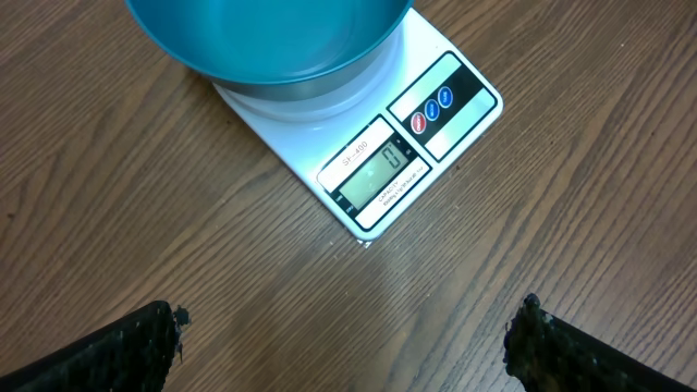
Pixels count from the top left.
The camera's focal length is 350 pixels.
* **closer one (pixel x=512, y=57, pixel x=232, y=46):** pixel x=232, y=46
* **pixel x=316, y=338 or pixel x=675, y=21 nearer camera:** pixel x=316, y=338
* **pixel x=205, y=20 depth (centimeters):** 23.7
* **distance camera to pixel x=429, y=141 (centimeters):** 25.8
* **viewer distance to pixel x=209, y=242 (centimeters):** 26.4
